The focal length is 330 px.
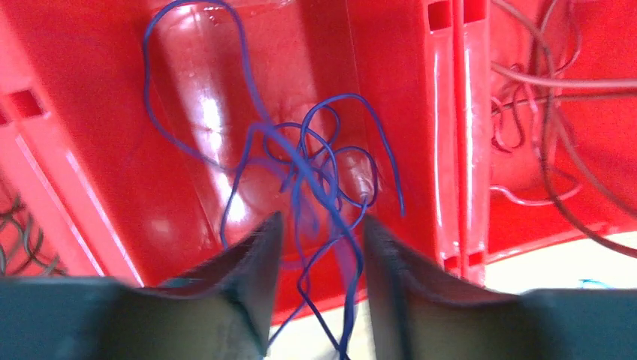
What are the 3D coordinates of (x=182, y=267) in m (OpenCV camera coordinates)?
(-0.061, 0.036, 0.138)

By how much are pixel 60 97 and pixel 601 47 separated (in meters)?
0.231

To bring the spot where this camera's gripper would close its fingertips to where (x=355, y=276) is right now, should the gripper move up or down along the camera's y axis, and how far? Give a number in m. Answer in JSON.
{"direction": "down", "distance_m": 0.035}

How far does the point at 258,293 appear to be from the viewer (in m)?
0.088

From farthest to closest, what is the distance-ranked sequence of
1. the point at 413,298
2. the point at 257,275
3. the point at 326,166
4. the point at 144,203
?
1. the point at 326,166
2. the point at 144,203
3. the point at 257,275
4. the point at 413,298

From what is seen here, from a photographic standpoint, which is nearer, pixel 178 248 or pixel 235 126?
pixel 178 248

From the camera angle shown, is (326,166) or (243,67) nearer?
(243,67)

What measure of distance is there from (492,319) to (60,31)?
0.123 m

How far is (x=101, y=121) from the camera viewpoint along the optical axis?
10.3 centimetres

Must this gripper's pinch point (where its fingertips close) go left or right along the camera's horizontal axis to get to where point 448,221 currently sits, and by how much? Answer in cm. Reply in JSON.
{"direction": "right", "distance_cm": 4.6}

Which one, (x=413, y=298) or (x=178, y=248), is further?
(x=178, y=248)

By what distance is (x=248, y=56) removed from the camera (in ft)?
0.507

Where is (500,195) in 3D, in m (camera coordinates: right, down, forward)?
(0.115, 0.008, 0.212)

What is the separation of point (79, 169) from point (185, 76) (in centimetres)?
7.9

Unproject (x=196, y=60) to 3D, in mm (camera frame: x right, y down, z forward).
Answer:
(-60, -58, 151)

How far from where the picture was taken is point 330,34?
0.513 ft

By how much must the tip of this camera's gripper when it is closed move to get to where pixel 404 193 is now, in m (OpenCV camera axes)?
(0.037, -0.013, -0.006)

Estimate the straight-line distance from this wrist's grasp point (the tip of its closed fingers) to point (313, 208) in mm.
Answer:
44

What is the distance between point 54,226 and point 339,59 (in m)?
0.132

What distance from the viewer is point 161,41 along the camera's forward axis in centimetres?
14.5

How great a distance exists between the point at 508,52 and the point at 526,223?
9.9cm

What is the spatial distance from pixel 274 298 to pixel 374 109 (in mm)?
97

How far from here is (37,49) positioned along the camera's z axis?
8.1 centimetres

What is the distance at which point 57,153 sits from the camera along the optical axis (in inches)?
3.37

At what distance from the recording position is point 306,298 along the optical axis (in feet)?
0.571

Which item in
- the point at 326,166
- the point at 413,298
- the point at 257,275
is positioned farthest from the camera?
the point at 326,166

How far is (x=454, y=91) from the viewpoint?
0.100 m
